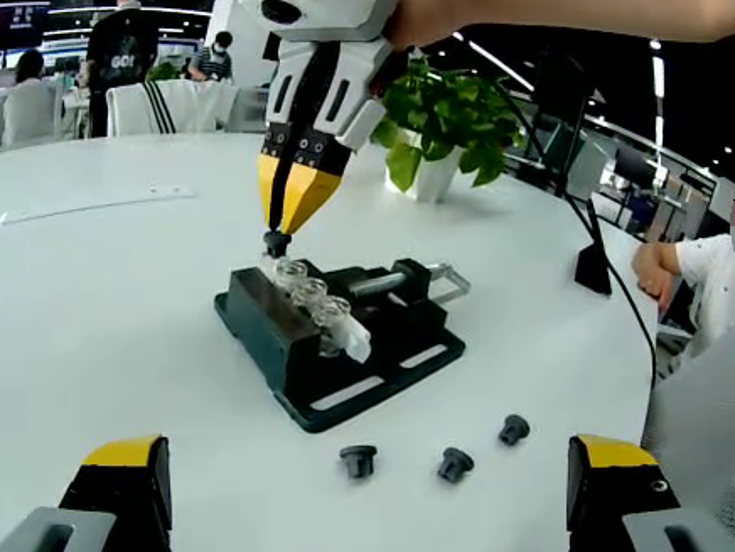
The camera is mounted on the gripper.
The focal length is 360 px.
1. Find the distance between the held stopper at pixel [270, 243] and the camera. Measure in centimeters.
Depth: 23.0cm.
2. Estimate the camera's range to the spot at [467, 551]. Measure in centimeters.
Approximately 13.0cm.
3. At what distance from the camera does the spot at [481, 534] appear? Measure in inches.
About 5.5in.
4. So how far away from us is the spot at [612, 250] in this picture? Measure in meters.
That's 0.863m.
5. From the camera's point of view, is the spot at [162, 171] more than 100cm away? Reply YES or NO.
NO
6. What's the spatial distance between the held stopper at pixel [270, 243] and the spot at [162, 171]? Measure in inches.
roughly 18.7in
